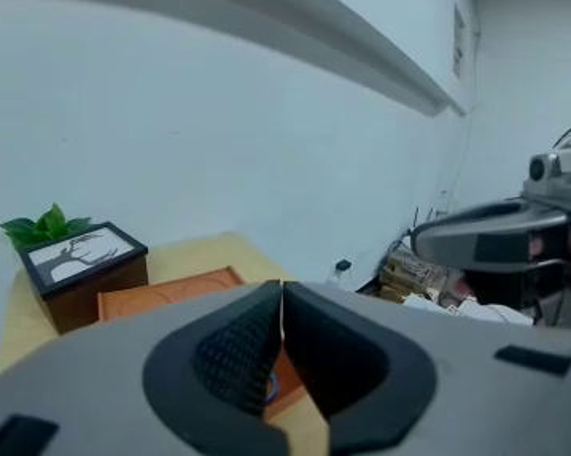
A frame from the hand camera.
Q: What's the range from the camera to the spot at pixel (392, 131), in m?
A: 1.2 meters
Q: Estimate how far from the lens the spot at pixel (328, 269) is. I need it in m.
A: 1.3 meters
Q: Work out how far the spot at pixel (396, 255) is from the camera's viewpoint. I need it in m.
A: 1.7 meters
Q: What distance separates the spot at pixel (479, 175) from the camera, in m?
A: 2.0 meters
Q: Is the gap between the camera and the spot at pixel (85, 310) smaller than 0.6 meters? Yes or no?
A: yes
Q: Please report the distance between the lens and the spot at pixel (350, 262). I need it in m.
A: 1.4 meters
Q: Kindly provide the distance between the spot at pixel (396, 255) and the spot at pixel (186, 113). I need it in m.
A: 1.7 meters
Q: distance from camera to the spot at pixel (186, 113), in m?
A: 0.5 meters
